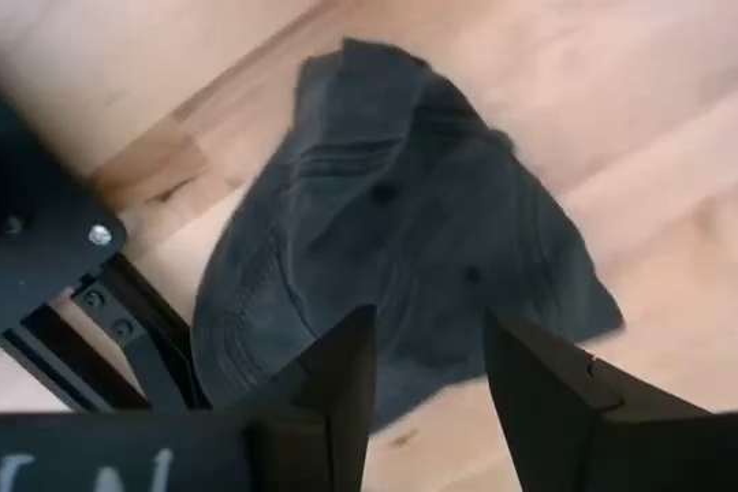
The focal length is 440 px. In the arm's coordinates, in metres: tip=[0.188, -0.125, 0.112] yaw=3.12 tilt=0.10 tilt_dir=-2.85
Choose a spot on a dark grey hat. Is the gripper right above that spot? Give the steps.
Dark grey hat: at (395, 216)
Spot straight below the gripper: (395, 226)
Gap right in the image ≈ 0.000 m
Gap up in the image ≈ 0.004 m
Image right, in the arm's axes = (cos(yaw), sin(yaw)) = (cos(3.12), sin(3.12)) = (-1.000, 0.022)
Image up, in the arm's axes = (-sin(yaw), cos(yaw)) = (-0.022, -1.000)
Move = gap right * image right + gap up * image up = 0.000 * (-1.000, 0.022) + 0.004 * (-0.022, -1.000) = (0.000, -0.004) m
New position = tip + move = (0.188, -0.125) + (0.000, -0.004) = (0.188, -0.129) m
Distance to move = sqrt(0.000^2 + (-0.004)^2) = 0.004 m
Lined up (within 0.02 m)? 0.004 < 0.02, so yes
